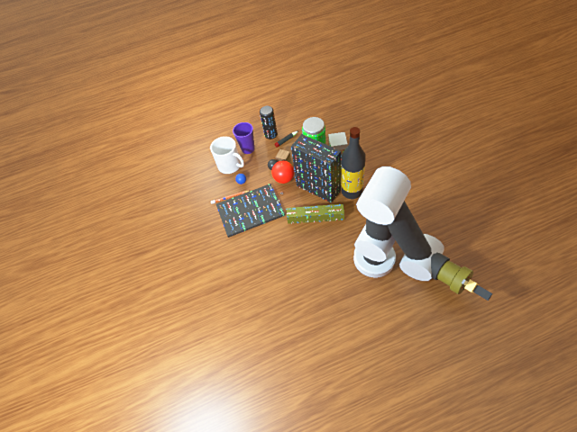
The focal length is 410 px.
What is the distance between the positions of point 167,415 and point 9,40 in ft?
7.202

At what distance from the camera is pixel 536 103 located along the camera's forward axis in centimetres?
158.9

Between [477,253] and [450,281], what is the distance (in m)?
0.200

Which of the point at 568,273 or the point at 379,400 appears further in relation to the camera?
the point at 568,273

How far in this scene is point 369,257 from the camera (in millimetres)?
1197

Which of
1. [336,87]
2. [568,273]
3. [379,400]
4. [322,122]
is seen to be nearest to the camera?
[379,400]

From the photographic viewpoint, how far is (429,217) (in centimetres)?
137.0

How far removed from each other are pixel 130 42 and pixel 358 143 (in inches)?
58.28

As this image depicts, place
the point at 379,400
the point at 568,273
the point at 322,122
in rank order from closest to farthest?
the point at 379,400
the point at 568,273
the point at 322,122

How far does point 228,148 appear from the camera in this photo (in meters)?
1.573

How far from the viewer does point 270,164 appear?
151.4 centimetres

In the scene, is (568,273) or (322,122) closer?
(568,273)

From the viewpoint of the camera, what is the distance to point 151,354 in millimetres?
1218

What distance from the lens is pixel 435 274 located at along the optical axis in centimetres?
117.7

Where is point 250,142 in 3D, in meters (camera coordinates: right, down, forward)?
(-0.145, -0.277, 1.548)

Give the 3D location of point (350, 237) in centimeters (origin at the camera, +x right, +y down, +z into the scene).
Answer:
(20.5, 7.0, 136.0)

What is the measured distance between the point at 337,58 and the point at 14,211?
1473mm

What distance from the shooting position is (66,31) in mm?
2200

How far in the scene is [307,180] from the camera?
4.646ft

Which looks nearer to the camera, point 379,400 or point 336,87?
point 379,400

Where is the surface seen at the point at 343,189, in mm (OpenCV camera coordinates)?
(189, -92, 1424)

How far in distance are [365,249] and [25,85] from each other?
6.055 ft

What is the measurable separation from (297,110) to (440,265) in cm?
88.2
